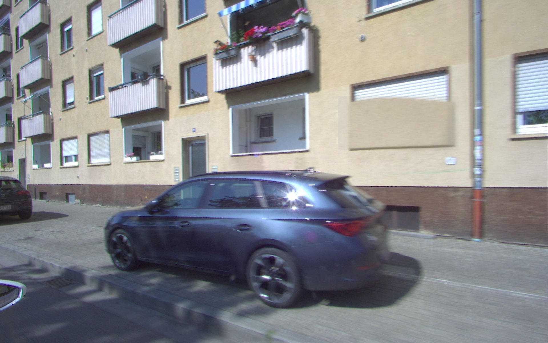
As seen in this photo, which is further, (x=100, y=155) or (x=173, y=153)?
(x=100, y=155)

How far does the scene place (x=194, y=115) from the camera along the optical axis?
30.4ft

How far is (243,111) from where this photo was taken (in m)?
9.32

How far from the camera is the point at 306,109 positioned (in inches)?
278

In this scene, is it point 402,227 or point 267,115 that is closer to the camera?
point 402,227

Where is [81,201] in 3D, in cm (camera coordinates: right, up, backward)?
(-934, -117, -1360)

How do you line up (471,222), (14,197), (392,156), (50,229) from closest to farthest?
(471,222) < (392,156) < (50,229) < (14,197)

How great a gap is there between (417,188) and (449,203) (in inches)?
24.4

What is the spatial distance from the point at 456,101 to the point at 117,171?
39.4ft

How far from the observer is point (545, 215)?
4.78 metres

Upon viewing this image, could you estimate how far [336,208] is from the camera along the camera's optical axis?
2890 millimetres

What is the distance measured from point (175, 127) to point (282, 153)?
14.6ft

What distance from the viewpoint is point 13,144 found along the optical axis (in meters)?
18.3

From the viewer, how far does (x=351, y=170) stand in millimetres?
6493

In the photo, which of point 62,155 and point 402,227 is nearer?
point 402,227

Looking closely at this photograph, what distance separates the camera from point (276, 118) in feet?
29.4

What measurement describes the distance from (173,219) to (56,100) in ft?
51.3

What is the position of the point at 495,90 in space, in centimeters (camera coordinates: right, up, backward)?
(403, 151, -509)

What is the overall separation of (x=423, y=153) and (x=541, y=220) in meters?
2.14

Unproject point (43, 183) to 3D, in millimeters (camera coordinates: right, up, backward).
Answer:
(-13128, -367, -15945)

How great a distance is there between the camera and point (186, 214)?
3.73 metres

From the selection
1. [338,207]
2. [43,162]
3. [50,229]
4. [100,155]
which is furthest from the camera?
[43,162]

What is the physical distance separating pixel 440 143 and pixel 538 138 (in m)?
1.45
